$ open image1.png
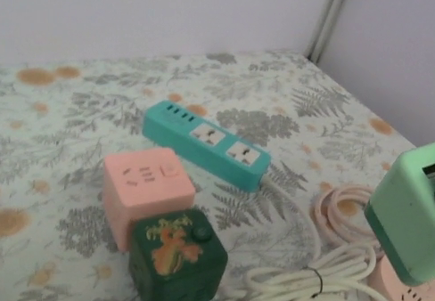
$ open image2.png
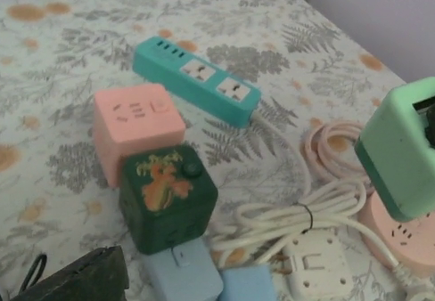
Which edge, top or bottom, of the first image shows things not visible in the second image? top
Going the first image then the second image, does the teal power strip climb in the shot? yes
